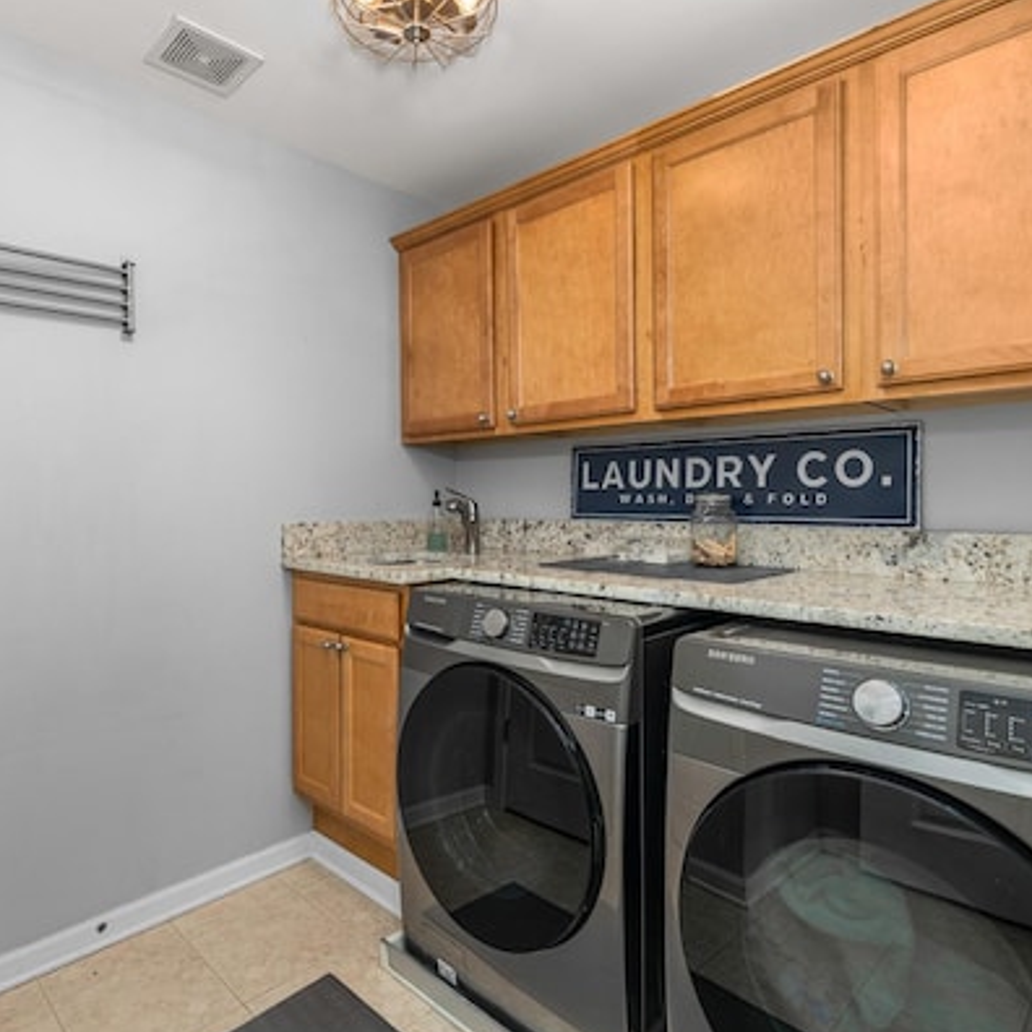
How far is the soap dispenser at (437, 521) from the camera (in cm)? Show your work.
Edge pixels: (435, 489), (438, 553)
Actual size ≈ 26.0 cm
Size in the image = √((438 − 435)² + (553 − 489)²) = 64 px
Focal length ≈ 670 px
Depth = focal length × actual size / size in the image = 670 × 26.0 / 64 = 272.2 cm
